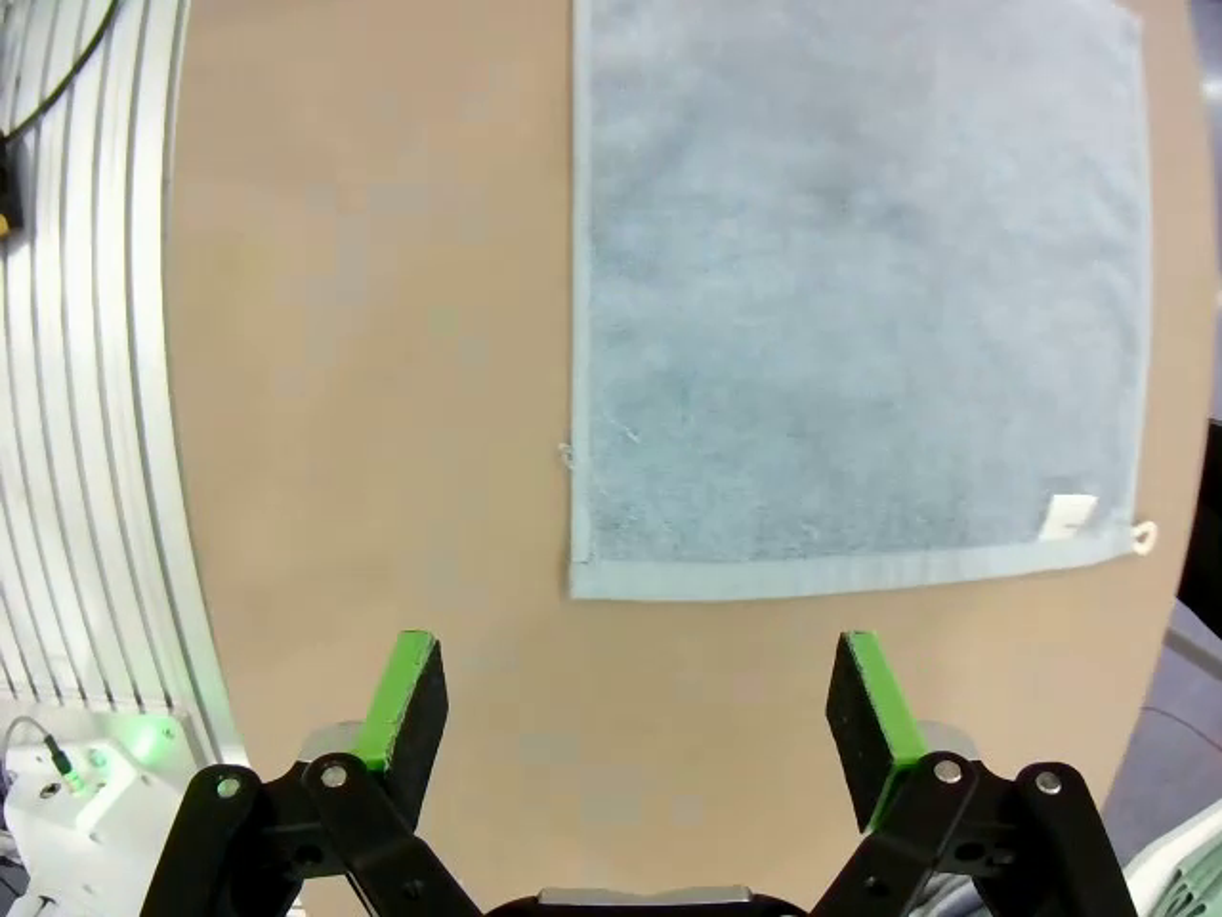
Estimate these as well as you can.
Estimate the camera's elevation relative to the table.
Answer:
about 28.1 cm
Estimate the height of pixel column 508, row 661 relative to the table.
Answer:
about 0.0 cm
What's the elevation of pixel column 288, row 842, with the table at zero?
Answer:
about 20.4 cm
